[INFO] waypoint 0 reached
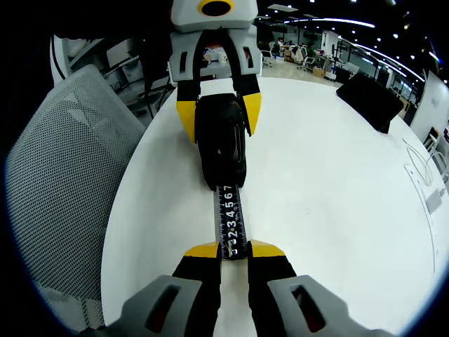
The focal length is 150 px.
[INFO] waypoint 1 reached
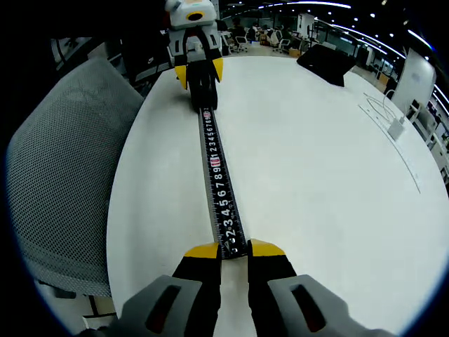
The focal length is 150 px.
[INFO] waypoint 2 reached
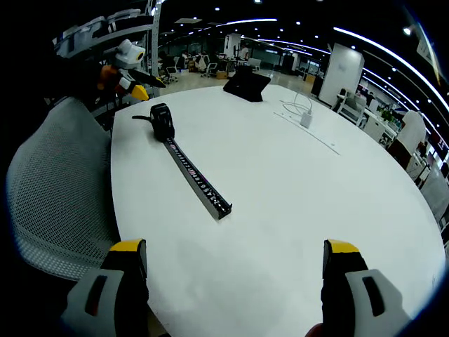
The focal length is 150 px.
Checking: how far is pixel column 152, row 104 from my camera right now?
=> about 54 centimeters
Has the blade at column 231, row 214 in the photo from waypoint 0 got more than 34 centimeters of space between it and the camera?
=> no
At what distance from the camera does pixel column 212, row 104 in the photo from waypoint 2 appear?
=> about 54 centimeters
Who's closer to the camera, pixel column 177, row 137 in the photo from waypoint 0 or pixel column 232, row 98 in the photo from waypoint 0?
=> pixel column 232, row 98 in the photo from waypoint 0
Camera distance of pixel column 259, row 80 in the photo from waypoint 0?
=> about 41 centimeters
